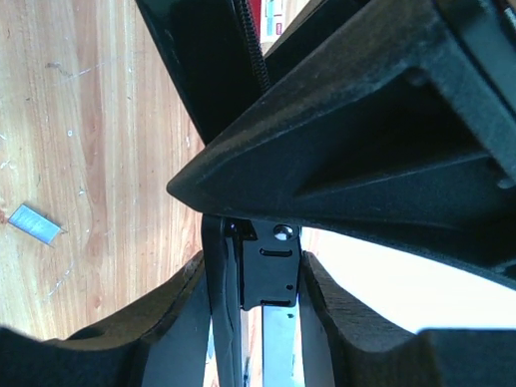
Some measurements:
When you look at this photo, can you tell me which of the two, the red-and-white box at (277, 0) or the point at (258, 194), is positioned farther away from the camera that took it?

The red-and-white box at (277, 0)

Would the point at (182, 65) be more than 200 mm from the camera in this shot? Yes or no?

No

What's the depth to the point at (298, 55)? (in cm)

Approx. 10.3 cm

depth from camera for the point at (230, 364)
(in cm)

Approx. 16.0 cm

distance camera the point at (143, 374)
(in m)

Approx. 0.061 m

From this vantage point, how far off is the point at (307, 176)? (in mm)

Approx. 87 mm

